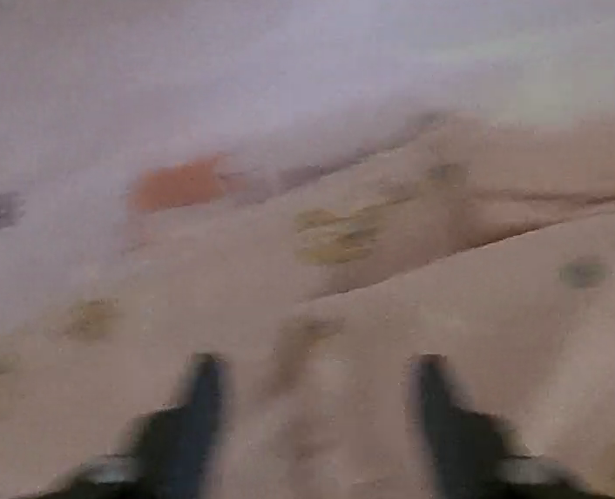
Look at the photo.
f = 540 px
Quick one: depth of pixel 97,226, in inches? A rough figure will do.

10

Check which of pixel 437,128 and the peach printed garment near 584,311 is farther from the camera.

pixel 437,128

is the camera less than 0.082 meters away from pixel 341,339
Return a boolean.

False

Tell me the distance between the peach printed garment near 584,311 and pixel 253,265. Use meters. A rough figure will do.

0.13

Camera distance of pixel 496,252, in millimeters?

186

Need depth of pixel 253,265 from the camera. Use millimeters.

212

